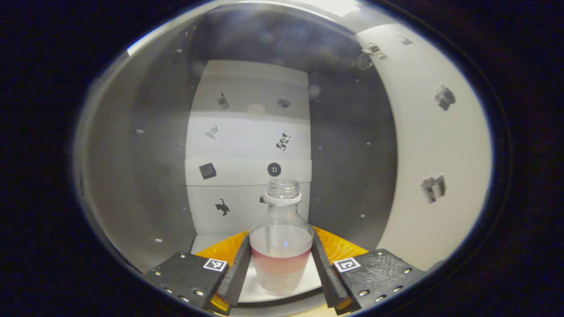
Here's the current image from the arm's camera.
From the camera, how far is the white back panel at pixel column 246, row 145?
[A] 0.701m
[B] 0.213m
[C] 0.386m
[C]
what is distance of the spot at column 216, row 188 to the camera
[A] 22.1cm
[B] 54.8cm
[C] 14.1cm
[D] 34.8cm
[D]
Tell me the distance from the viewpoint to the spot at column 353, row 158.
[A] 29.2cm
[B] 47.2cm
[A]
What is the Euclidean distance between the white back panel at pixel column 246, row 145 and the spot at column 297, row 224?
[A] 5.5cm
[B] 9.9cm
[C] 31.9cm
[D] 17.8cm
[C]
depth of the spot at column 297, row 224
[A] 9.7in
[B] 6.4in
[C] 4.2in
[C]
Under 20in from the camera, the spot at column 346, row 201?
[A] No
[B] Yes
[B]
